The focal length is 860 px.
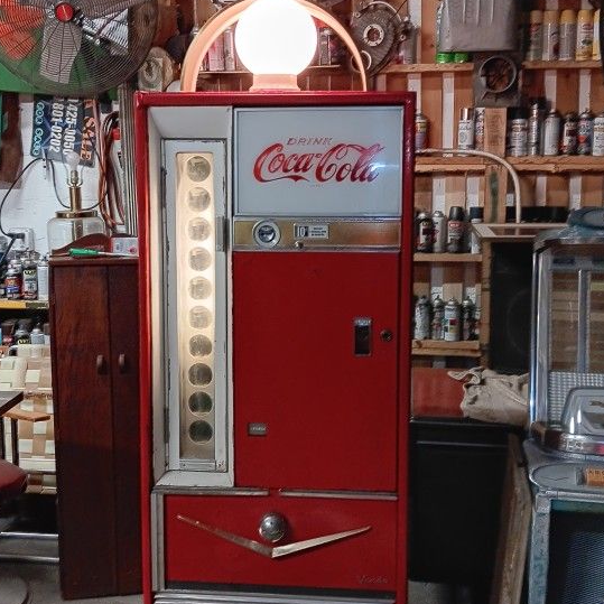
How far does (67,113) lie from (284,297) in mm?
2552

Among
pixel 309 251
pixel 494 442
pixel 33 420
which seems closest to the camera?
pixel 309 251

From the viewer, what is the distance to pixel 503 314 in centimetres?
322

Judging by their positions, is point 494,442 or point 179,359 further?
point 494,442

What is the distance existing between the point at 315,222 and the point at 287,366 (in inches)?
16.8

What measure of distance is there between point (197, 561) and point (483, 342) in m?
1.35

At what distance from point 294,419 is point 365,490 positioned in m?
0.30

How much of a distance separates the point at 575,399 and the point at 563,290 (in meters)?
0.31

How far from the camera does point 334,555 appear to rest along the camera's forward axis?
254cm

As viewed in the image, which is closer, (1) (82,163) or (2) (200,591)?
(2) (200,591)

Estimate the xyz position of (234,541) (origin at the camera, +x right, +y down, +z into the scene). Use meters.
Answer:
(-0.20, 0.71, 2.55)

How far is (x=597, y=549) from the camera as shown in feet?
7.09

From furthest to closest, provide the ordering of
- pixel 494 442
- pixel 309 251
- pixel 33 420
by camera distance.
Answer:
pixel 33 420 → pixel 494 442 → pixel 309 251

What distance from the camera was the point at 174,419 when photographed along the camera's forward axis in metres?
2.60

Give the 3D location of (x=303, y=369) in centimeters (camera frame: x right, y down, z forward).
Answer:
(0, 19, 249)

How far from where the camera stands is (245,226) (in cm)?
244

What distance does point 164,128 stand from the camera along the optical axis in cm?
244

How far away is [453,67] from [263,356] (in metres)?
2.29

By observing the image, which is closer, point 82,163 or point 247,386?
point 247,386

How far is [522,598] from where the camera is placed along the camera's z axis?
2.31 metres

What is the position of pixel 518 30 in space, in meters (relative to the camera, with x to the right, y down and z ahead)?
(1.03, -1.30, 4.11)

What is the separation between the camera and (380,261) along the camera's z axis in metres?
2.43

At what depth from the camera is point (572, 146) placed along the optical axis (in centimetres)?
420
